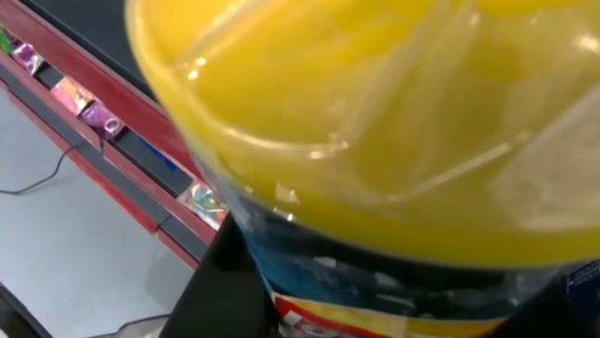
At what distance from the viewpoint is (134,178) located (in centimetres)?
81.6

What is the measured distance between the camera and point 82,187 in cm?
136.6

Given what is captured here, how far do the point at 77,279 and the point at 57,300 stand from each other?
0.250ft

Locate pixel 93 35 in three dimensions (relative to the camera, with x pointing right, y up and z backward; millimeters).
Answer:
(-199, 128, -396)

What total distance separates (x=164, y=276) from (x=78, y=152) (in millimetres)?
516

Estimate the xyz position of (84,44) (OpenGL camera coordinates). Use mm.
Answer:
(-205, 119, -393)

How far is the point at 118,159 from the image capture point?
2.731ft

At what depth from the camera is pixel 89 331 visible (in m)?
1.176

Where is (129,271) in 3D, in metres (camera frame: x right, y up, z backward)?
(-0.508, -0.308, -1.229)

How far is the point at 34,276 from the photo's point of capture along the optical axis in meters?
1.263

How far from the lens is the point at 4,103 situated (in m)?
1.535

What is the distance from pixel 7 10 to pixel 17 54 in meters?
0.611

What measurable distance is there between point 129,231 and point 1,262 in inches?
15.95

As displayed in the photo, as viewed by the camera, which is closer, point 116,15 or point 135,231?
point 116,15

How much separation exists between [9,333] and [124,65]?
260 mm

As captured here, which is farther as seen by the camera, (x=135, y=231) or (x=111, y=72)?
(x=135, y=231)

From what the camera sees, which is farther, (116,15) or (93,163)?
(93,163)

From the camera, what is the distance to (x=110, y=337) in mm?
940

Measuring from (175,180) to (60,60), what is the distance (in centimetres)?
38.3

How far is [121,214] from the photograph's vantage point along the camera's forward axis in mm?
1304

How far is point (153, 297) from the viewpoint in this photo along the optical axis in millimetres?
1190
